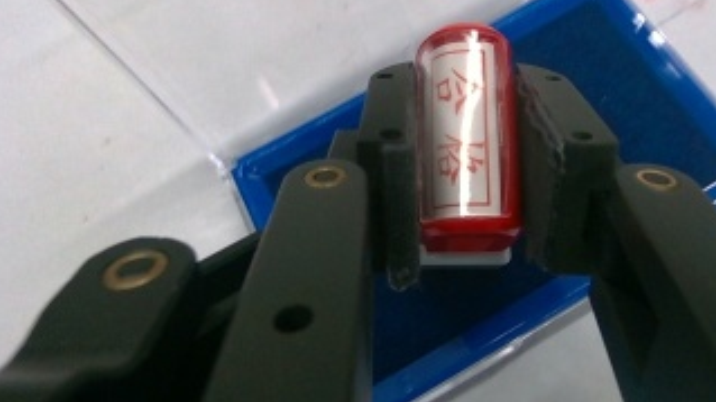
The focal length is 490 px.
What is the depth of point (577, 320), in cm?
13.7
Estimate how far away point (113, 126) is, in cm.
17.2
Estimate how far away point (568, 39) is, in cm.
15.0
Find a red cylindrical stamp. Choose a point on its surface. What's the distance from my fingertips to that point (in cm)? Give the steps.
Where the fingertips would meet: at (452, 131), depth ≈ 10.8 cm
Red cylindrical stamp: at (467, 171), depth ≈ 10.2 cm
Forward = object depth − fingertip depth = 10.2 − 10.8 = -0.6 cm
Right of the fingertips ≈ 0.3 cm
Down from the fingertips ≈ 0.9 cm
Distance = √(forward² + right² + down²) = √((-0.6)² + 0.3² + 0.9²) = 1.1 cm
